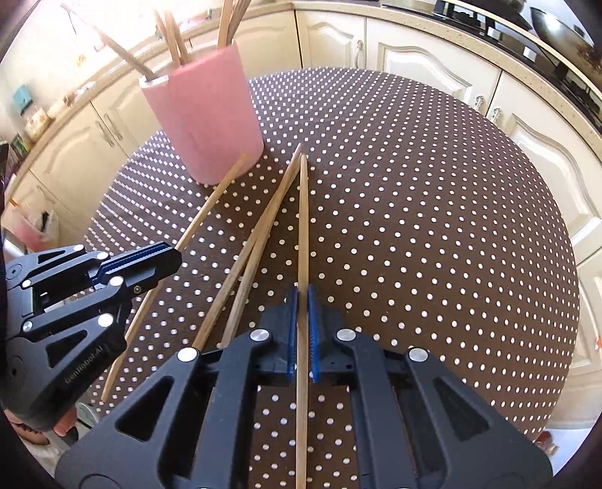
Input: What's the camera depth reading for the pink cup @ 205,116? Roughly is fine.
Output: 0.13 metres
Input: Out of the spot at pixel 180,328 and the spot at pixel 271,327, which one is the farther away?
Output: the spot at pixel 180,328
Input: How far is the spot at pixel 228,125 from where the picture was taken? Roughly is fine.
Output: 0.14 metres
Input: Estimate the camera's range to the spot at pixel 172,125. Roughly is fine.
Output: 0.13 metres
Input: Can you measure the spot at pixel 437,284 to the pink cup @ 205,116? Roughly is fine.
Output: 0.18 metres
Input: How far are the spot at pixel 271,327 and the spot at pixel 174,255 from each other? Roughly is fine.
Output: 0.08 metres
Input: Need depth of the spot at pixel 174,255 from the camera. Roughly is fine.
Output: 0.12 metres
